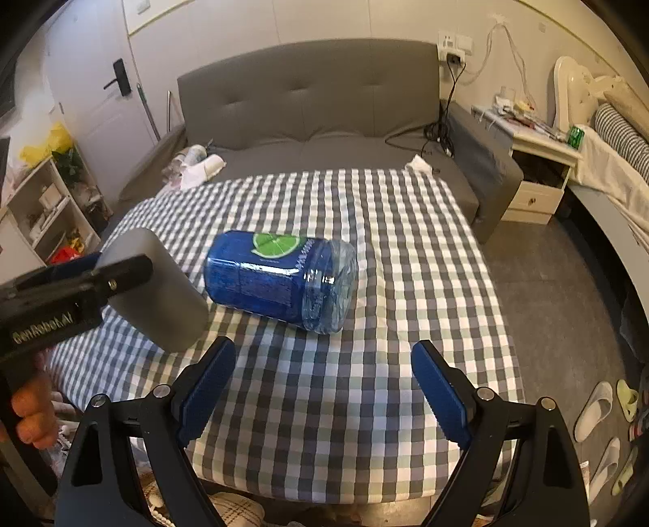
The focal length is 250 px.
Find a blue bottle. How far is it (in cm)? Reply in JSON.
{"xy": [280, 280], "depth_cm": 16.0}
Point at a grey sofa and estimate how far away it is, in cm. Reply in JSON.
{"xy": [308, 97], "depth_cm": 83.7}
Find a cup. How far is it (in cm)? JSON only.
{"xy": [158, 292], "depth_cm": 15.4}
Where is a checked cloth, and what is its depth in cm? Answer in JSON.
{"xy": [406, 284], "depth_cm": 22.1}
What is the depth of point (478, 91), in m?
0.786
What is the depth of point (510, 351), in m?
0.163
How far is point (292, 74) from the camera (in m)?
0.771
